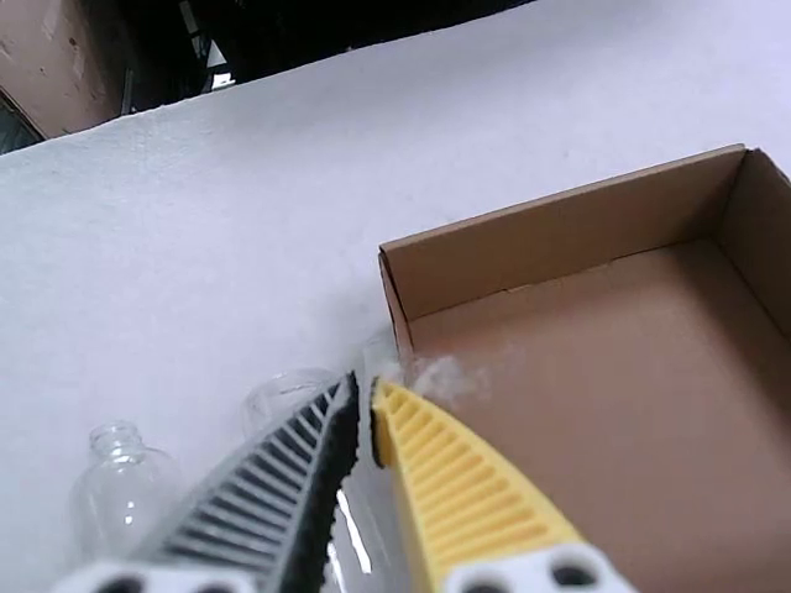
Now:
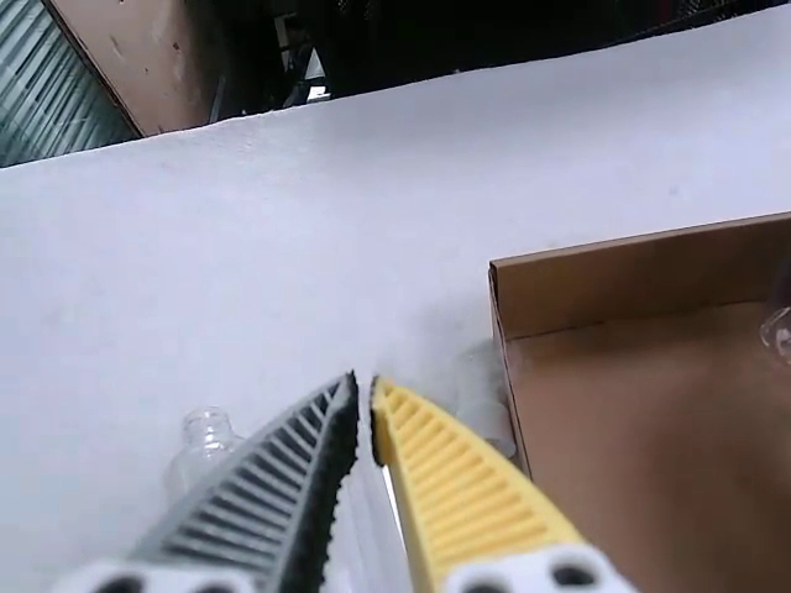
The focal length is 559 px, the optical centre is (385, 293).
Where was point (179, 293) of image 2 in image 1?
[78, 305]
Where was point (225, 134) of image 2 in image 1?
[116, 133]
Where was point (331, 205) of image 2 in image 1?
[232, 199]
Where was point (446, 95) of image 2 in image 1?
[342, 76]
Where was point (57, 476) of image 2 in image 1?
out of view
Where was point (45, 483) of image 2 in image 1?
out of view
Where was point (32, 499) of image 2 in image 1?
out of view
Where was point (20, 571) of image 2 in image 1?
out of view
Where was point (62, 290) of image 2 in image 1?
out of view
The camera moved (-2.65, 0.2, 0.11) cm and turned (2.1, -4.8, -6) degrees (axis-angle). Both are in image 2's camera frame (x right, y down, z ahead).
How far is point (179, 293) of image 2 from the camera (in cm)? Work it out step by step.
Same point in image 1: (78, 305)
Lens distortion: small
Without the rotation = (78, 305) rotated by (-2.1, 4.8, 6) degrees = (136, 296)
Disparity in x = 136 - 179 = -43 px
Pixels from centre = 136 - 385 = -249 px
Depth = (focal length × move right - pixels from centre × move ahead) / disparity = (559 × (-2.65) - (-249) × 0.11) / (-43) = (-1481.35 - (-27.39)) / (-43) = -1453.96 / (-43) = 33.8 cm
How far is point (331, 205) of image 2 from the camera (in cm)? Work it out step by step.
Same point in image 1: (232, 199)
Lens distortion: small
Without the rotation = (232, 199) rotated by (-2.1, 4.8, 6) degrees = (291, 209)
Disparity in x = 291 - 331 = -40 px
Pixels from centre = 291 - 385 = -94 px
Depth = (focal length × move right - pixels from centre × move ahead) / disparity = (559 × (-2.65) - (-94) × 0.11) / (-40) = (-1481.35 - (-10.34)) / (-40) = -1471.01 / (-40) = 36.8 cm
